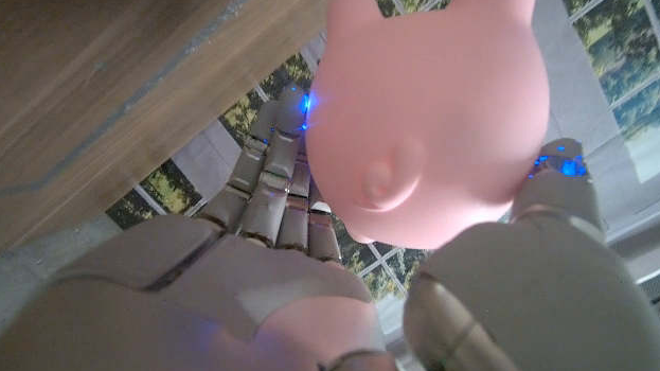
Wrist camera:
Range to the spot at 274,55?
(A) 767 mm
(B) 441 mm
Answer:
(B) 441 mm
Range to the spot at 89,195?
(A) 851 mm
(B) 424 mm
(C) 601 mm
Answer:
(B) 424 mm
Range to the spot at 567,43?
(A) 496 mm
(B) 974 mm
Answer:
(A) 496 mm
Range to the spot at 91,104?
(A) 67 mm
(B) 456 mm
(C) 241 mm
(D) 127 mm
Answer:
(C) 241 mm
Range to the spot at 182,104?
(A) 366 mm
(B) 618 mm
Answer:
(A) 366 mm
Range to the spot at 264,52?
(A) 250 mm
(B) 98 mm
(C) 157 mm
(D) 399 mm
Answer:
(D) 399 mm
